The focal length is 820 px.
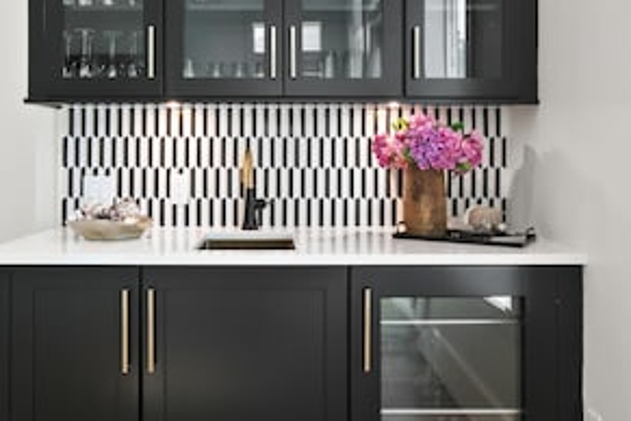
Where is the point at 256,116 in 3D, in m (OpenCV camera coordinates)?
(-0.22, -0.34, 2.94)

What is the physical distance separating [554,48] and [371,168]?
2.62ft

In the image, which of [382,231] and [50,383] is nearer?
[50,383]

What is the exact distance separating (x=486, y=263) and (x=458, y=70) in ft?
2.19

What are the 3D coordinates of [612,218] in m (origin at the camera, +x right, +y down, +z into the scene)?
(0.75, 0.01, 2.14)

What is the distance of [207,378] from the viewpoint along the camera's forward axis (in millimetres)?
2278

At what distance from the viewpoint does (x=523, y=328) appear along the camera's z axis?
7.73 ft

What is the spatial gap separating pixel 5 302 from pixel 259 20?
3.77 feet

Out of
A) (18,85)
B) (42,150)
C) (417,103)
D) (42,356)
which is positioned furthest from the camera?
(18,85)

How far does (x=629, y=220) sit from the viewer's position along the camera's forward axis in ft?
6.69

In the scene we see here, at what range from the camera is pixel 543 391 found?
236 cm

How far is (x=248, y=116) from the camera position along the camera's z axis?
2.94 metres

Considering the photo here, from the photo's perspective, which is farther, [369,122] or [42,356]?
[369,122]

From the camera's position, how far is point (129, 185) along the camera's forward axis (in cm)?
294

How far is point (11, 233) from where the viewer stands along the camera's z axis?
4.25 metres

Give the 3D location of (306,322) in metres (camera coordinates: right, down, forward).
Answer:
(-0.03, 0.30, 2.28)

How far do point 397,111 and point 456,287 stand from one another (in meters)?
0.86

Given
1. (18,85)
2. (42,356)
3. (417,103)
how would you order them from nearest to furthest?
(42,356)
(417,103)
(18,85)

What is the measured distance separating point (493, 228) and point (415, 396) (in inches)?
23.6

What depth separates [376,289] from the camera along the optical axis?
2.29m

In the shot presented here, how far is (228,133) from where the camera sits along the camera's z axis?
9.65ft

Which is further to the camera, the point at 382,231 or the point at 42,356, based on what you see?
the point at 382,231

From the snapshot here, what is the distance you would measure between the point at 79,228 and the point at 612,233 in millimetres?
1521
